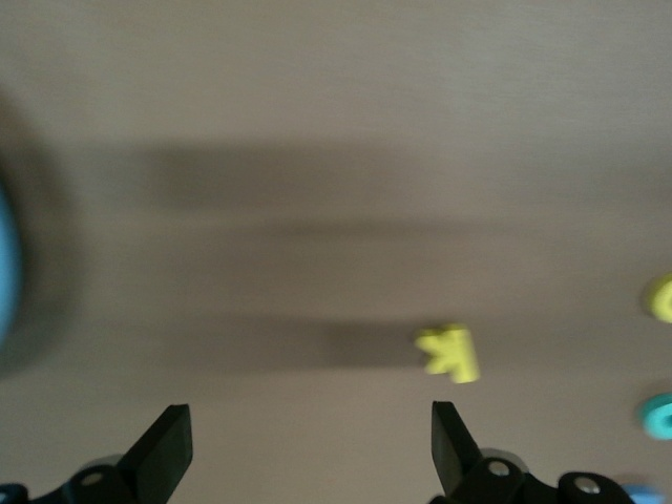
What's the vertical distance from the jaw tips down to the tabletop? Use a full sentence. The fingertips are 0.058 metres off the tabletop.
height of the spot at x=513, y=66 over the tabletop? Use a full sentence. Relative to the tabletop, the height of the spot at x=513, y=66 is 0.000 metres.
